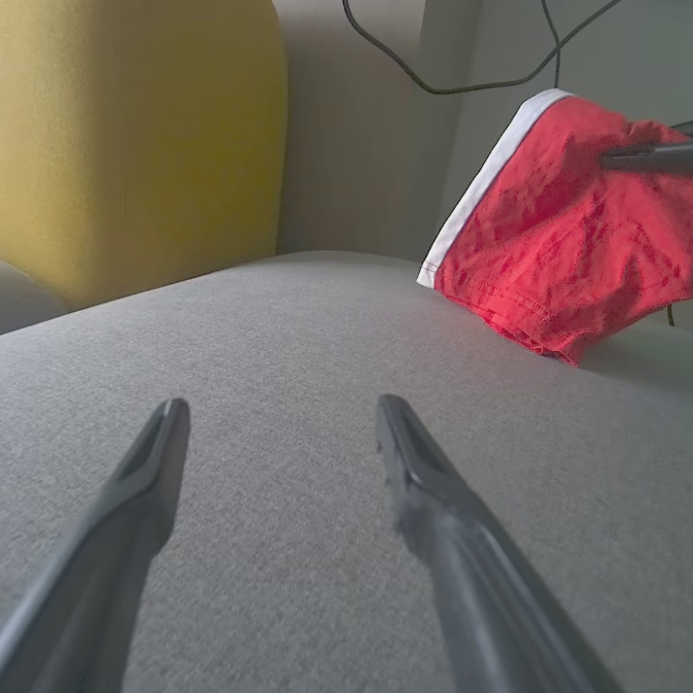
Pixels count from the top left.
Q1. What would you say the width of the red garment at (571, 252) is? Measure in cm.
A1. 15.1 centimeters.

